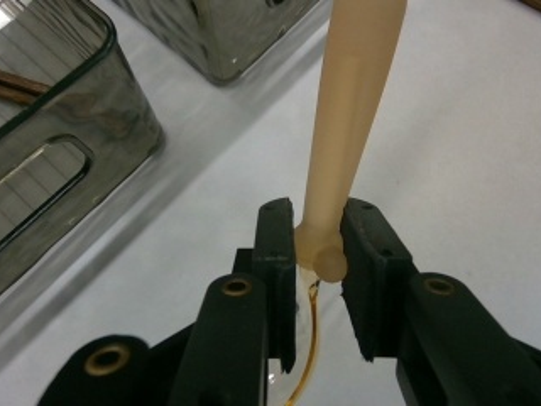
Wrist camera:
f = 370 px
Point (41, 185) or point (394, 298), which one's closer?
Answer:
point (394, 298)
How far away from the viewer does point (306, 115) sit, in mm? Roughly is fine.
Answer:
193
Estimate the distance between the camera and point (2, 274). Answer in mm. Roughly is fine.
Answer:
154
